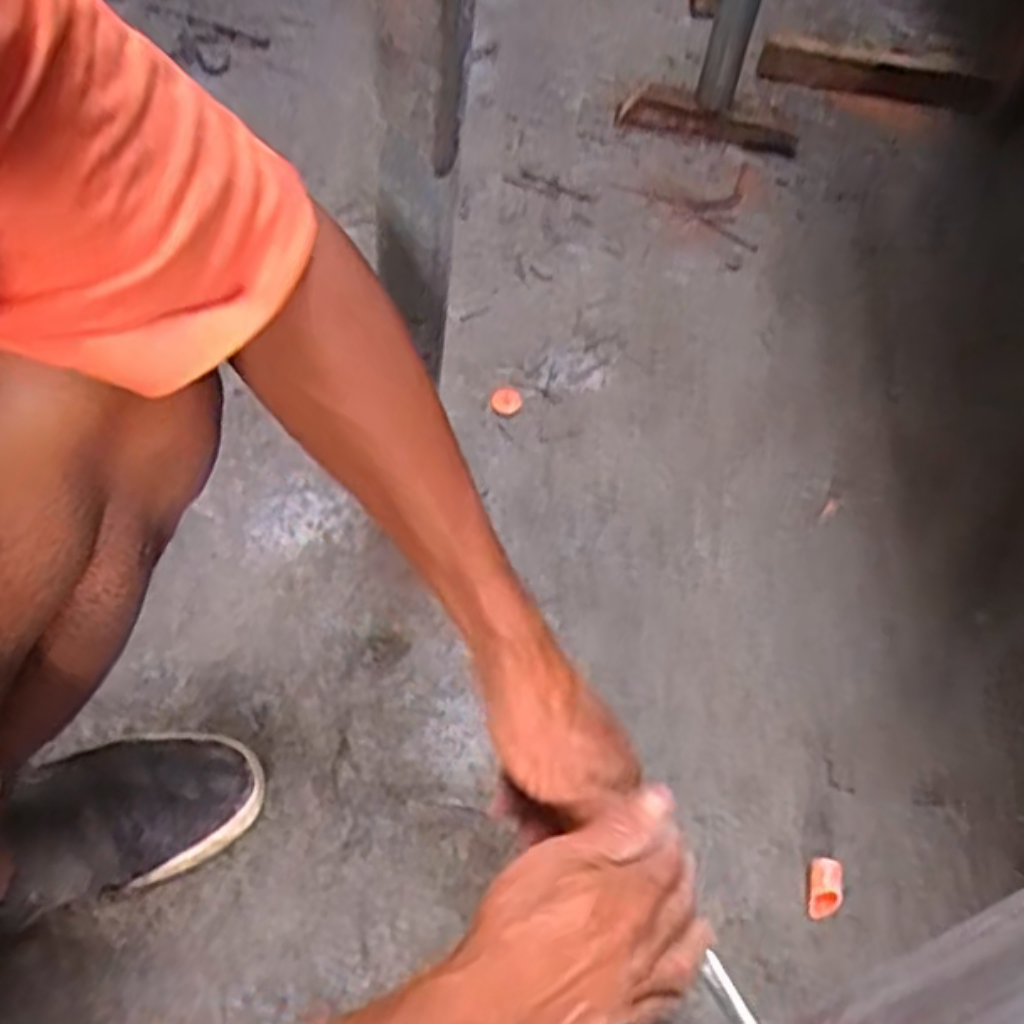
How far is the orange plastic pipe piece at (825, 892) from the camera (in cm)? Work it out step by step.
Opposite edges: (823, 856), (823, 919)
Physical span ≈ 4.3 cm
Span in the image = 919 - 856 = 63 px
Focal length ≈ 970 px
Depth = focal length × physical span / span in the image = 970 × 4.3 / 63 = 66.2 cm
